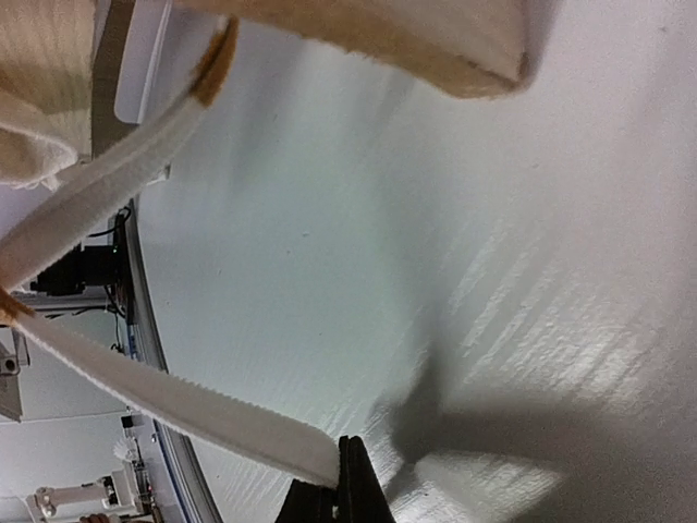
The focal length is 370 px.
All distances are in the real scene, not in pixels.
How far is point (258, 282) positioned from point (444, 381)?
0.315 feet

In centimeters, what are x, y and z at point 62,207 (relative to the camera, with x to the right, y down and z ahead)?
(-5.7, -1.1, 6.1)

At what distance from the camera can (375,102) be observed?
95 millimetres

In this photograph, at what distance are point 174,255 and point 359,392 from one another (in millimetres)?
231

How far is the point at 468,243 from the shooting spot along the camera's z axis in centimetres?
7.5

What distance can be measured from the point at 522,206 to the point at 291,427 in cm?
6.4

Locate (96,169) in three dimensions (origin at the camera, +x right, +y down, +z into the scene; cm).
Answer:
(-5.1, -1.9, 6.5)

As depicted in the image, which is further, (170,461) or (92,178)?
(170,461)

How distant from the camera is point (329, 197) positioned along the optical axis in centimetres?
11.3

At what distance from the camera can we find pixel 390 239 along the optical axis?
93mm

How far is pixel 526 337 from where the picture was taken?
0.210 ft

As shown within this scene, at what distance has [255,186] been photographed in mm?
155

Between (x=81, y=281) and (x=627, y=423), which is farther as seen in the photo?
(x=81, y=281)

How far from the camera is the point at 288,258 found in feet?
0.44

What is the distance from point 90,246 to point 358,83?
0.54m

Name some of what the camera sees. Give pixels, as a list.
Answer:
- white tie (175, 404)

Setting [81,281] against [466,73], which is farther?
[81,281]

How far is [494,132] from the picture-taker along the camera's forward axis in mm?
68
